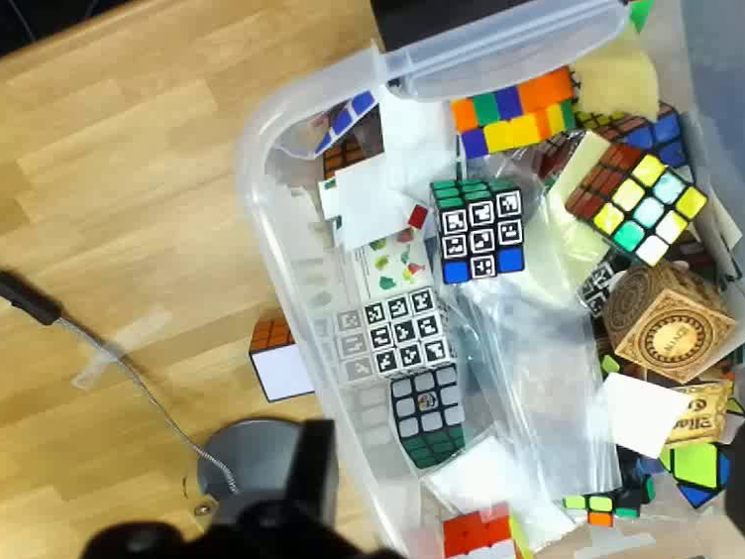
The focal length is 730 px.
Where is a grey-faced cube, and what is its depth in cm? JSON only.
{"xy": [426, 401], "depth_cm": 53.4}
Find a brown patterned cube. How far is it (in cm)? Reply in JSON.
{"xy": [675, 327], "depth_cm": 48.6}
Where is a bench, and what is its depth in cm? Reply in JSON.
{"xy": [16, 555], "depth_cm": 81.6}
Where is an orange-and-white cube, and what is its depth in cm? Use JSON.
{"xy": [278, 362], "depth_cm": 65.6}
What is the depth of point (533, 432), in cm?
53.3
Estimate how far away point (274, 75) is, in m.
0.584
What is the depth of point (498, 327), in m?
0.529
